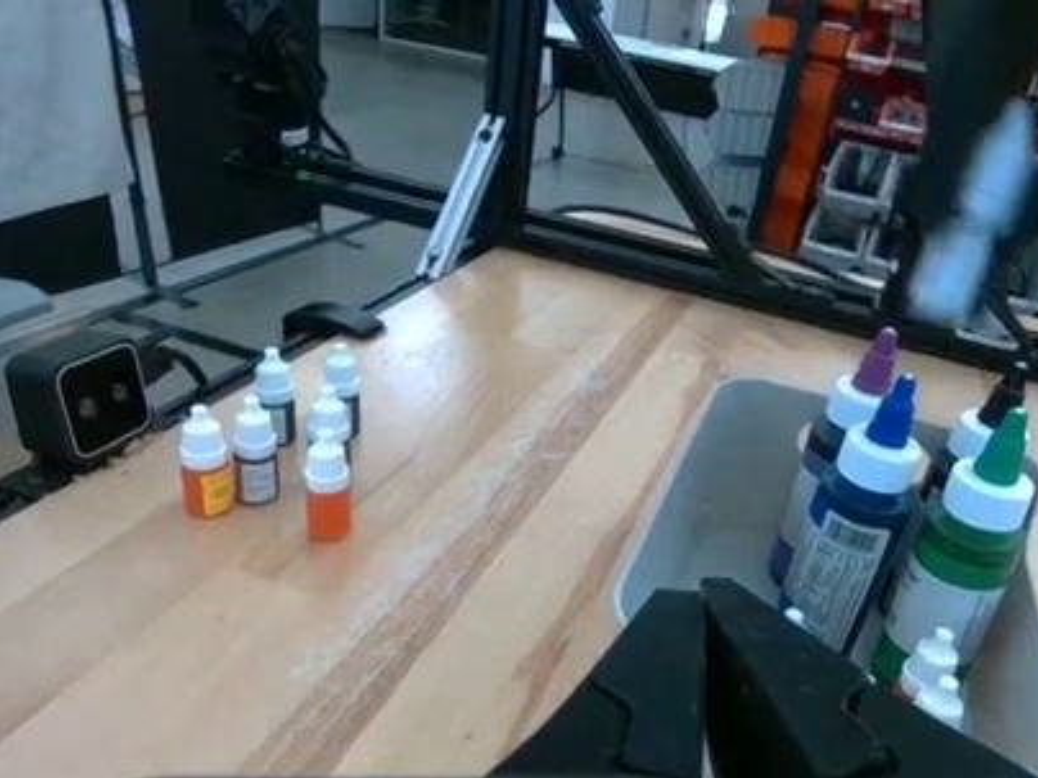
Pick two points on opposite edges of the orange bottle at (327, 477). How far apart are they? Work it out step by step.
Actual span ≈ 4.7 cm
Opposite edges: (324, 429), (331, 540)
Span in pixels = √((331 - 324)² + (540 - 429)²) = 111 px
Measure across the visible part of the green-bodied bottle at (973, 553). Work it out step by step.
Actual span ≈ 3.4 cm
Opposite edges: (921, 531), (1013, 570)
Span in pixels = √((1013 - 921)² + (570 - 531)²) = 100 px
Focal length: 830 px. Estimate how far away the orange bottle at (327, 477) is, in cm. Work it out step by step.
Distance from the camera = focal length × actual span / span in pixels = 830 × 4.7 / 111 = 35.1 cm
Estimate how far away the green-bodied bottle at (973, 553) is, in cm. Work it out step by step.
Distance from the camera = focal length × actual span / span in pixels = 830 × 3.4 / 100 = 28.2 cm
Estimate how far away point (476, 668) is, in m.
0.306
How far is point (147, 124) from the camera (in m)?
2.351
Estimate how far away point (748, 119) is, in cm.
253.6
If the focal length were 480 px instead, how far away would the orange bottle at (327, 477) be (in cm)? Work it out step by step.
Distance from the camera = focal length × actual span / span in pixels = 480 × 4.7 / 111 = 20.3 cm
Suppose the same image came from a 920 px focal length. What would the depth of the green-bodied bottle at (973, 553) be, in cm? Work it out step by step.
Distance from the camera = focal length × actual span / span in pixels = 920 × 3.4 / 100 = 31.3 cm
